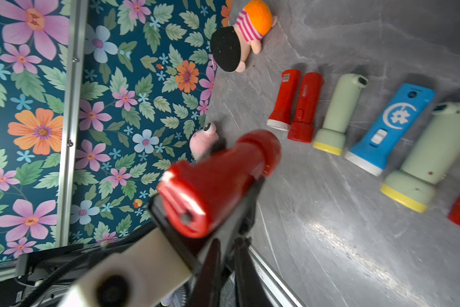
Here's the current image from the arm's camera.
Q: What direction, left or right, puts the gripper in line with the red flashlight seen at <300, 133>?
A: right
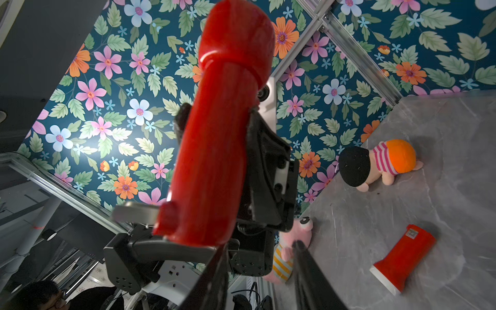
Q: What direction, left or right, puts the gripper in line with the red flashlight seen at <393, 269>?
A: right
